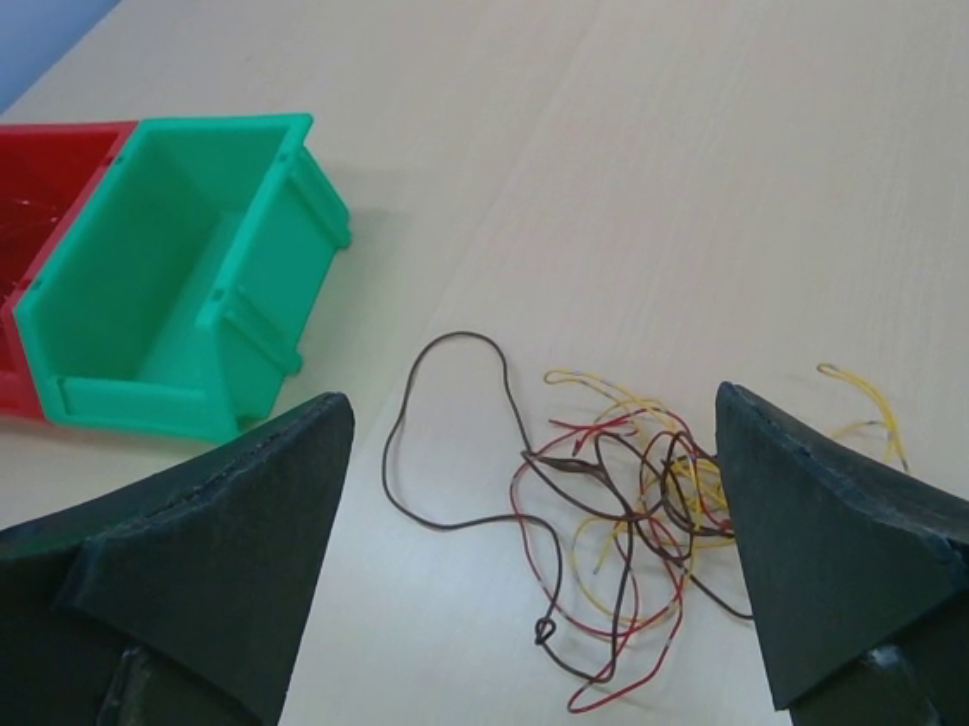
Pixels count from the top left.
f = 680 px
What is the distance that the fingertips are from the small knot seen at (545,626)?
18.1cm
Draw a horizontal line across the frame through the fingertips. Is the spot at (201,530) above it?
no
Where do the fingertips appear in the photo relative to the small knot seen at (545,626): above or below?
above
